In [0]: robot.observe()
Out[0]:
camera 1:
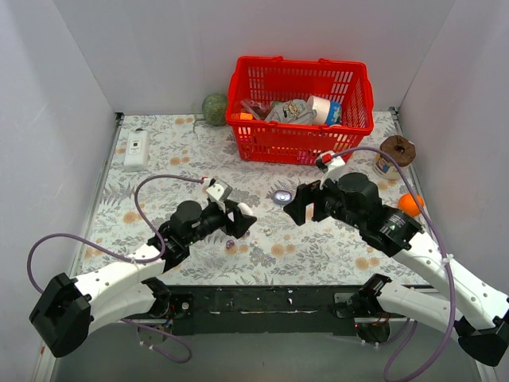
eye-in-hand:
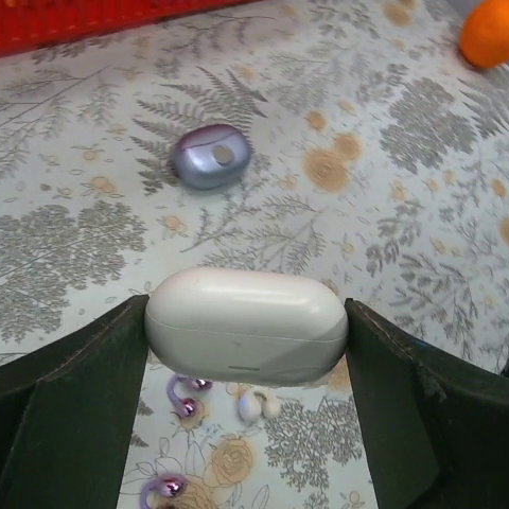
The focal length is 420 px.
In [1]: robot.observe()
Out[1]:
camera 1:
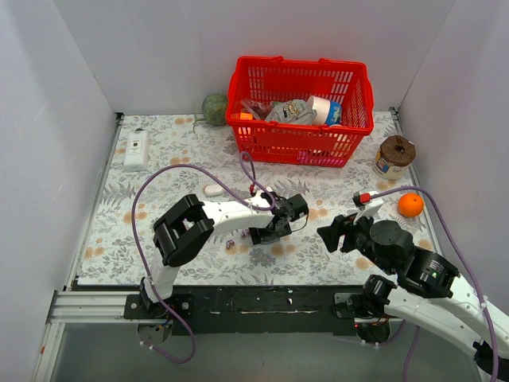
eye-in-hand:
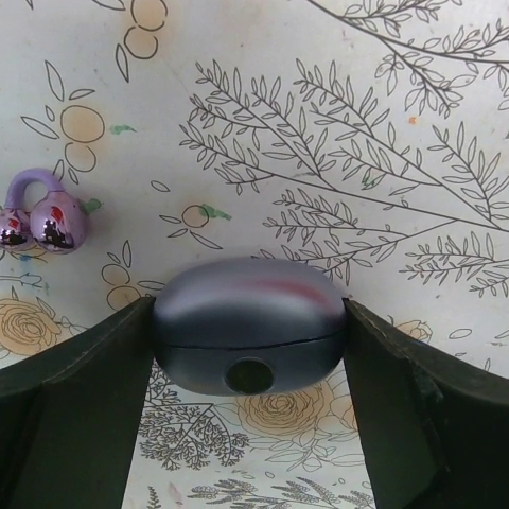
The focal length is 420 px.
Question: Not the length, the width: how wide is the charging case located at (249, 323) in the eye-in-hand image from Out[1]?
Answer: Somewhere near 6.2 centimeters.

